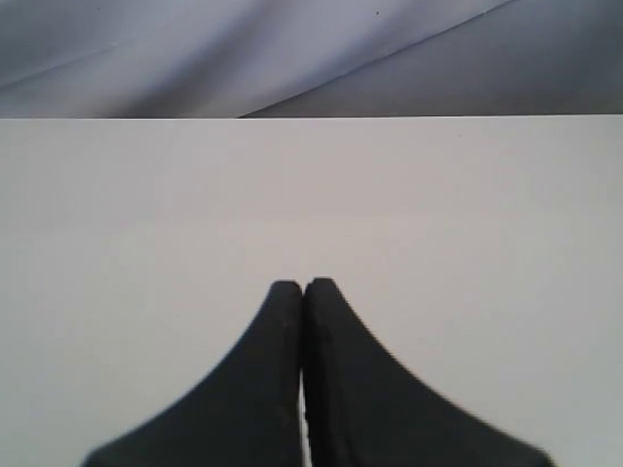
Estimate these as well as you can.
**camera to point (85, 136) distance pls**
Around 62.9 centimetres.

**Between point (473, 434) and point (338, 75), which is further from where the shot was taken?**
The more distant is point (338, 75).

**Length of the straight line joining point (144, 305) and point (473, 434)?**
Roughly 36.3 centimetres in a straight line.

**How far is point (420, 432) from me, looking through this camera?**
Roughly 6.3 centimetres from the viewpoint.

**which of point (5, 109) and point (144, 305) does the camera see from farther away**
Point (5, 109) is farther.

